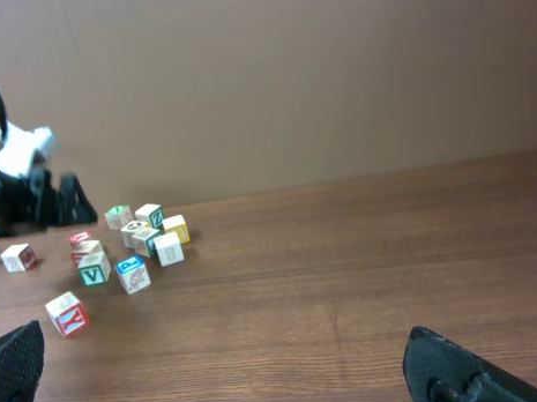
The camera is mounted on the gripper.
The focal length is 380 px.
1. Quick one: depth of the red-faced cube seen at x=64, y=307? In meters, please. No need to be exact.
Depth: 0.38 meters.
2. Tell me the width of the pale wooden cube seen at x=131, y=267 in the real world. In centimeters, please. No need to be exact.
Probably around 3 centimeters.
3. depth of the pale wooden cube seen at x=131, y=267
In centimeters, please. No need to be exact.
The camera is 43 centimeters from the pale wooden cube seen at x=131, y=267.
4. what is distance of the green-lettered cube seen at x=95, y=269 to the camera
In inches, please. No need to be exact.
I'd estimate 18 inches.
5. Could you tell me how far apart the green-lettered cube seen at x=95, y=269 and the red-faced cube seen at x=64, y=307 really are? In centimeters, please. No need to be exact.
Around 8 centimeters.
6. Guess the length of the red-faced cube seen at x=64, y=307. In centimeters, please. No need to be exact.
Best guess, 4 centimeters.
